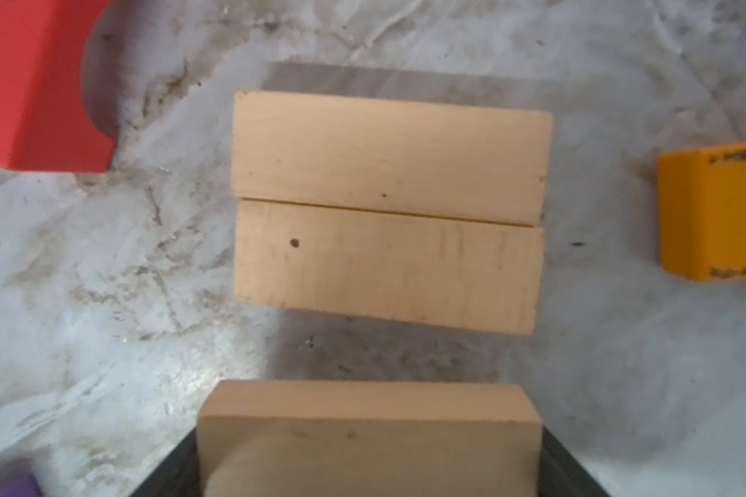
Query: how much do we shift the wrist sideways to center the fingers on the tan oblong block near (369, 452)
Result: The left/right displacement of the tan oblong block near (369, 452) relative to the tool tip is 1 mm to the right.
